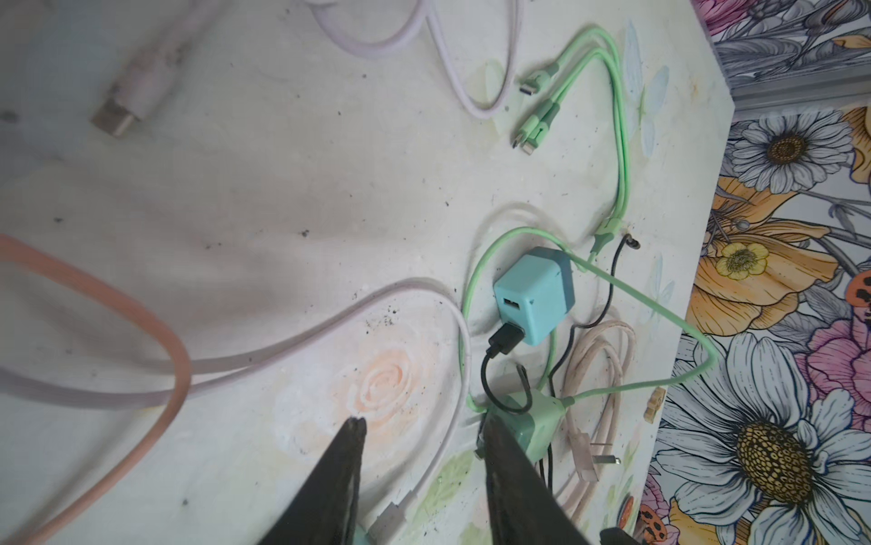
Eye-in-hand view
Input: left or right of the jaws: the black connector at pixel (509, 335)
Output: Easy: right.
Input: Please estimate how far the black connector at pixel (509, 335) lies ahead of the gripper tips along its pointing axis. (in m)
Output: Still 0.082 m.
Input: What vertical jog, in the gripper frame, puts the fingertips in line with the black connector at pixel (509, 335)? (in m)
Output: Shift 0.030 m down.
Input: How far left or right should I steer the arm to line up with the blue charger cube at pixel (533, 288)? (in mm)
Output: 63 mm right or so.
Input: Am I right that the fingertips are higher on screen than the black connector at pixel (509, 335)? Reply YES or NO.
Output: NO.
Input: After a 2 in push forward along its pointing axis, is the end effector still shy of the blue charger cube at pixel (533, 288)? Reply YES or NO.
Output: YES
